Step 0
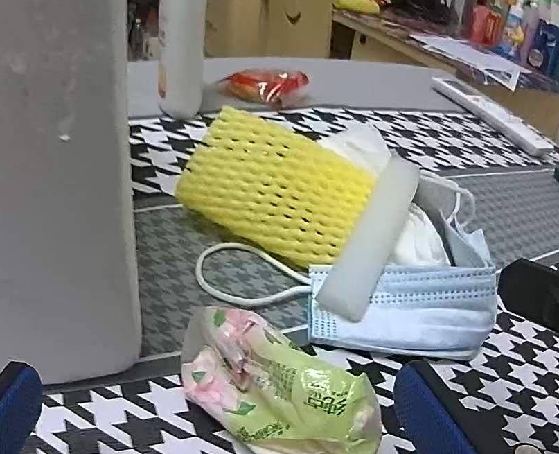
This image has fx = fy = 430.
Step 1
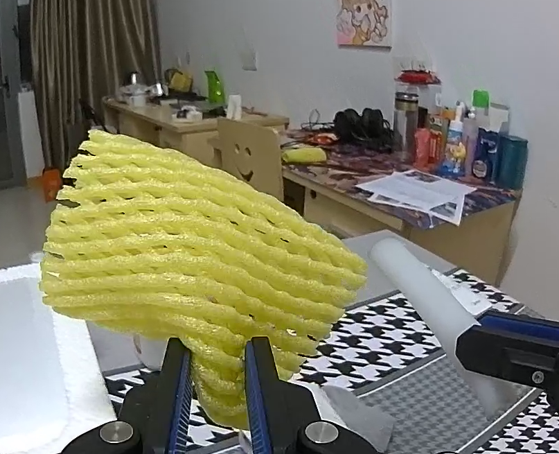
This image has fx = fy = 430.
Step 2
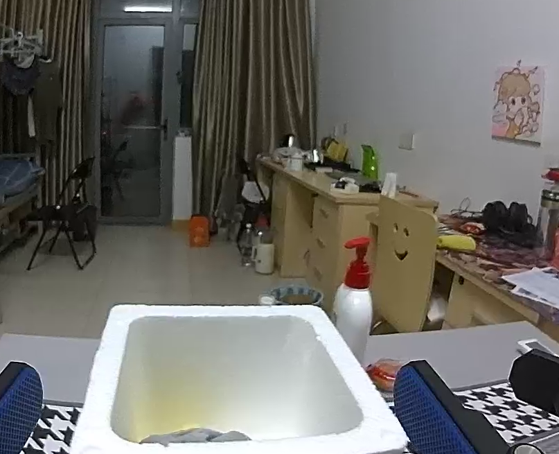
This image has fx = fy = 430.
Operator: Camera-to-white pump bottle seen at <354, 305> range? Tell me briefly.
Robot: It's about 437mm away.
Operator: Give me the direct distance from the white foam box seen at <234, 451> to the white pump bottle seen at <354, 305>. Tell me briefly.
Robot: Estimated: 272mm.
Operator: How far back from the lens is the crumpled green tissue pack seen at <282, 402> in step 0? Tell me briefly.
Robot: 126mm, roughly.
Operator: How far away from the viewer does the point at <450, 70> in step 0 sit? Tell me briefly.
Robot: About 728mm.
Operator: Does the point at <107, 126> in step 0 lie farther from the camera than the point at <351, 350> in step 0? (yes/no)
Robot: no
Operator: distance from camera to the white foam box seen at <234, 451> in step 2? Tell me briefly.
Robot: About 184mm.
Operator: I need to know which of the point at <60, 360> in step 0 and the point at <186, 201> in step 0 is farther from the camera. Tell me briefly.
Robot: It's the point at <186, 201> in step 0.
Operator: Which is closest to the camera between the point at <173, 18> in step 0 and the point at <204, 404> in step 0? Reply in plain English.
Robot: The point at <204, 404> in step 0, by the look of it.
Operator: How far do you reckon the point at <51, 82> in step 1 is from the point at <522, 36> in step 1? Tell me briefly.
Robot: ~3411mm
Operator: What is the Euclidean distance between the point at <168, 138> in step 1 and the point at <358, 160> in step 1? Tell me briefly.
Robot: About 1069mm, straight-line.
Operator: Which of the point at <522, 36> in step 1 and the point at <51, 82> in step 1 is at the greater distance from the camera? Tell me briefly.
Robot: The point at <51, 82> in step 1 is farther.
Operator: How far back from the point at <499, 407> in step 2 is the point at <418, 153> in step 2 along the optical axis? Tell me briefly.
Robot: 1811mm more distance.
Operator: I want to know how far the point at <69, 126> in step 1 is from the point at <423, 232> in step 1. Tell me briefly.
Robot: The distance is about 3280mm.
